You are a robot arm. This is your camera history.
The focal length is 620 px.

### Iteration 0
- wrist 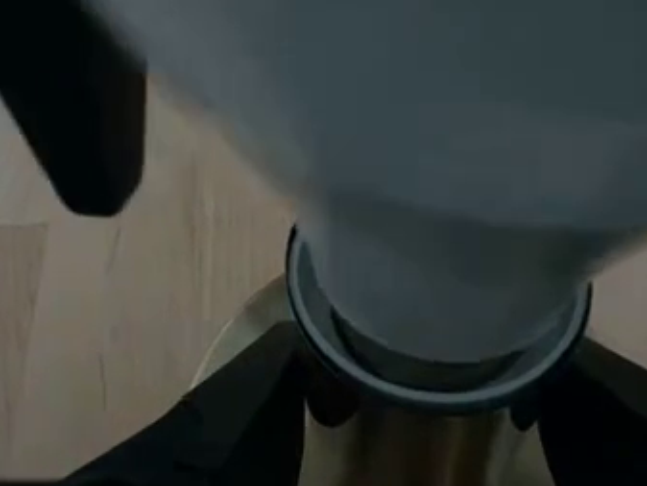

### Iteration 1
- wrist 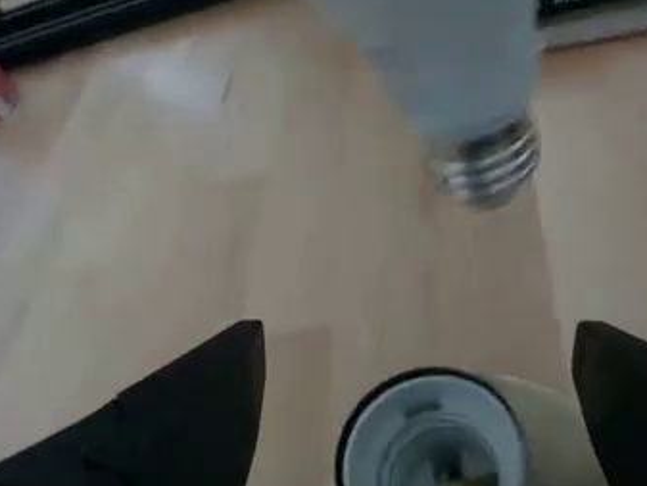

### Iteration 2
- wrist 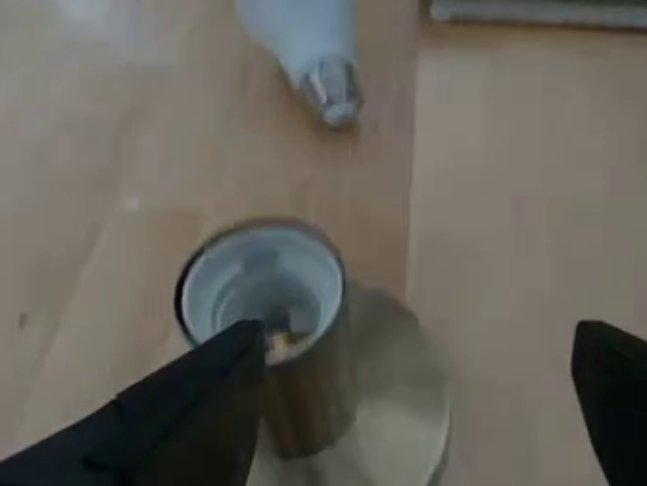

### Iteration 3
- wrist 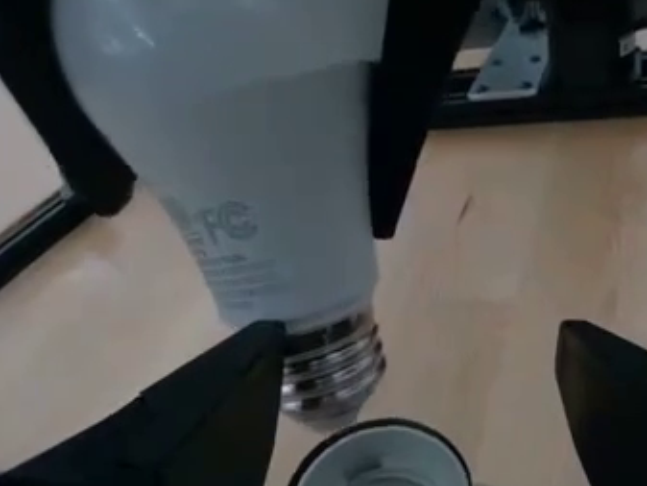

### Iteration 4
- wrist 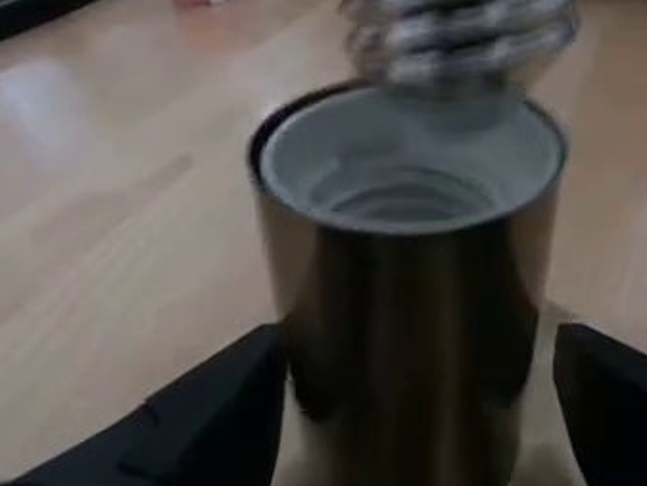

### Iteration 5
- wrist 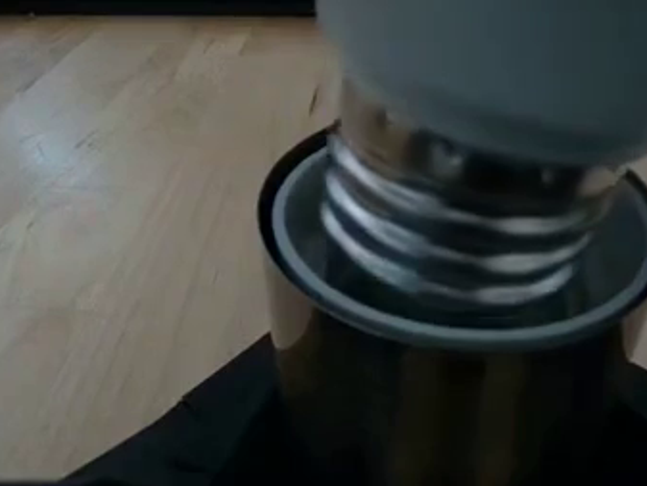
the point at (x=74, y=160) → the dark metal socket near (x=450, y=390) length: 198mm
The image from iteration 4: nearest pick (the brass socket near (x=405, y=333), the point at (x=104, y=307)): the brass socket near (x=405, y=333)
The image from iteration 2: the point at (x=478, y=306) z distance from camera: 220mm
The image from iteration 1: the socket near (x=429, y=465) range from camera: 135mm
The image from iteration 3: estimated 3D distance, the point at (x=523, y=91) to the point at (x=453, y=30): 356mm
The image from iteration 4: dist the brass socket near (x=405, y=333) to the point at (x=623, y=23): 303mm
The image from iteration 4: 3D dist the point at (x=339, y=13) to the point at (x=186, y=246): 228mm
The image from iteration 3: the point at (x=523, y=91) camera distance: 421mm
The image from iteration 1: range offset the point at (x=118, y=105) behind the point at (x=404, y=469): 289mm
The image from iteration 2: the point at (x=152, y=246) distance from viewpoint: 254mm
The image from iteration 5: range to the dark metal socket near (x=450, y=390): 57mm
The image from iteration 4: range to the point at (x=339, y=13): 369mm
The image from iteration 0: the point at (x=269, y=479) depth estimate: 75mm
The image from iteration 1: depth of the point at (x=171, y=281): 297mm
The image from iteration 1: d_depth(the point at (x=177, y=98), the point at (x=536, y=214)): 157mm
